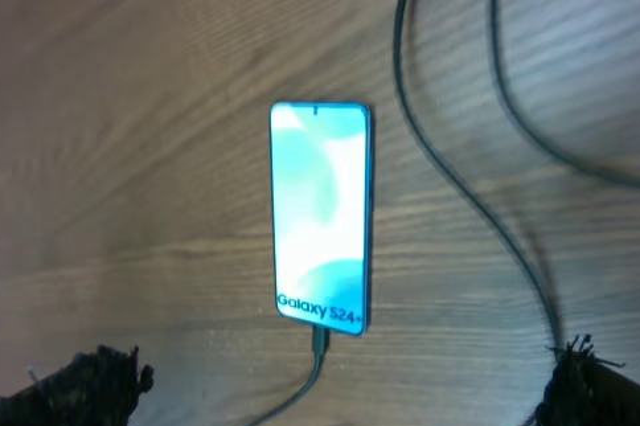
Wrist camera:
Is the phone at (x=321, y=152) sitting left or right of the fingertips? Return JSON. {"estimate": "left"}
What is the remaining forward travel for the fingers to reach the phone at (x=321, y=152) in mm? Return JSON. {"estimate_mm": 202}
